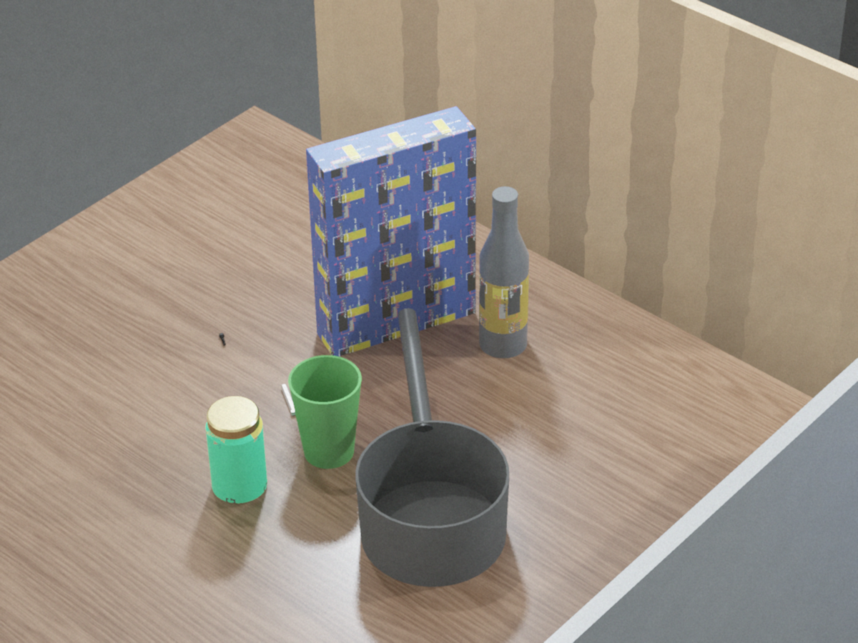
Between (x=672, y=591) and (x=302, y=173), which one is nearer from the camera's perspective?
(x=672, y=591)

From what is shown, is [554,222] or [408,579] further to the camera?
[554,222]

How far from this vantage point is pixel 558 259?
3048mm

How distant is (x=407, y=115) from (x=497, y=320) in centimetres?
56.6

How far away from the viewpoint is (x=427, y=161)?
2563 mm

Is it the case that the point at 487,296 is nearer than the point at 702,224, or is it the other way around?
the point at 487,296

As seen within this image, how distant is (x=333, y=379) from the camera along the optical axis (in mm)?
2534

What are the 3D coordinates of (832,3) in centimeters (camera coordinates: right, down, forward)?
(83.1, -65.5, 447.7)

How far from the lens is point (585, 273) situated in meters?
3.02

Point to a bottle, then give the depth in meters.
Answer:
(503, 281), 2.605 meters

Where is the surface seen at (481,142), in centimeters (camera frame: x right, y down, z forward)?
(7.3, -25.0, 303.4)

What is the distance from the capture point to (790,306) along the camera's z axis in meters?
2.78

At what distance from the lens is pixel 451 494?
2.50 metres

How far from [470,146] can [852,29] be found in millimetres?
1607

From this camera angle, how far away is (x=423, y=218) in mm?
2614

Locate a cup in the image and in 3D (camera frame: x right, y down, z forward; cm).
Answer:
(326, 408), at (-11.6, 9.8, 246.1)

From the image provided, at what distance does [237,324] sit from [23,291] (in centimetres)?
28.8

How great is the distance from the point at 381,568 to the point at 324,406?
0.643ft

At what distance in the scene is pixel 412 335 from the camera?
8.328 feet
